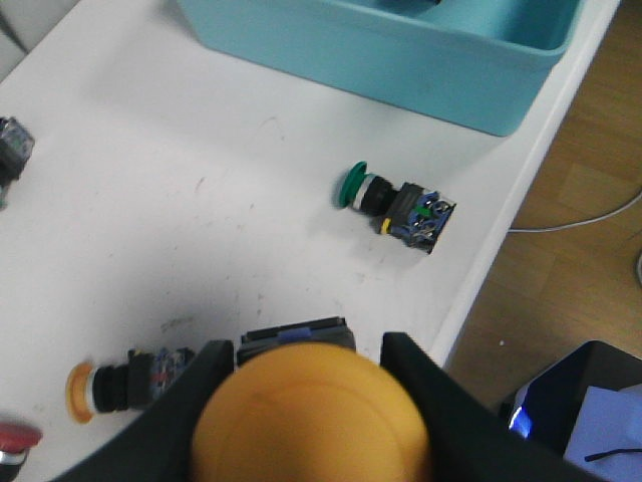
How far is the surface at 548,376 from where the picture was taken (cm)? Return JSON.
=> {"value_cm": 86.8}
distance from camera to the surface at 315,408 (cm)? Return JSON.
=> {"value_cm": 6.8}
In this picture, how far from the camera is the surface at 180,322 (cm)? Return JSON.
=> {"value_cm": 35.3}
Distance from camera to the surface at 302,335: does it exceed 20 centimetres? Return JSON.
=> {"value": false}
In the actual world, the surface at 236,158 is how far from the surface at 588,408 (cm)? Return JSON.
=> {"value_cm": 66.6}
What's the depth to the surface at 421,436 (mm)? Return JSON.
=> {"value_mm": 73}
